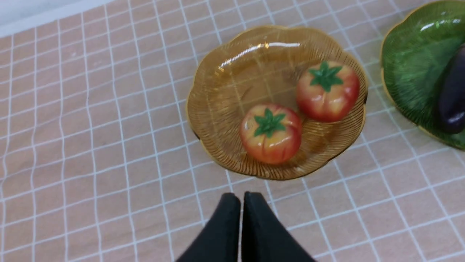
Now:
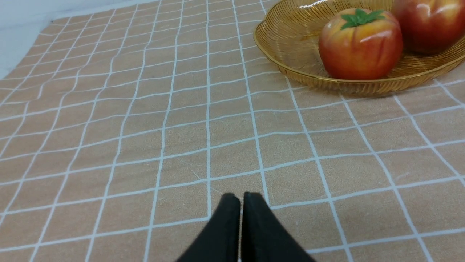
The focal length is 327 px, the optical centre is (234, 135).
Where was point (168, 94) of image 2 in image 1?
[123, 166]
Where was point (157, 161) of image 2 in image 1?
[132, 246]
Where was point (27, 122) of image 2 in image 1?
[9, 208]
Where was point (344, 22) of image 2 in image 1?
[257, 125]
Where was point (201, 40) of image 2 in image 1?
[138, 90]
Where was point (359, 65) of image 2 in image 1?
[269, 161]
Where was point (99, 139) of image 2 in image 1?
[80, 225]
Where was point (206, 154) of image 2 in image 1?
[167, 238]
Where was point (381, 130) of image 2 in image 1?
[288, 205]
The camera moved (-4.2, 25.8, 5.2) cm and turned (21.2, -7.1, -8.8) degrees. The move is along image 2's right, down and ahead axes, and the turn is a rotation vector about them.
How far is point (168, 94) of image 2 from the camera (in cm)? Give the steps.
Match in image 1: (123, 166)
Lens distortion: small
With the camera's turn undone = (123, 166) rotated by (-21.2, 7.1, 8.8) degrees = (145, 278)
Parallax in y = 278 − 94 = 184 px
Pixels from centre = 278 − 135 = 143 px
Depth = (focal length × move down − pixels from centre × move ahead) / parallax = (327 × 25.8 − 143 × 5.2) / 184 = (8436.6 − 743.6) / 184 = 7693 / 184 = 41.8 cm
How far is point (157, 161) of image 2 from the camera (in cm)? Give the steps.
Match in image 1: (132, 246)
Lens distortion: small
With the camera's turn undone = (132, 246) rotated by (-21.2, 7.1, 8.8) degrees = (130, 381)
Parallax in y = 381 − 161 = 220 px
Pixels from centre = 381 − 135 = 246 px
Depth = (focal length × move down − pixels from centre × move ahead) / parallax = (327 × 25.8 − 246 × 5.2) / 220 = (8436.6 − 1279.2) / 220 = 7157.4 / 220 = 32.5 cm
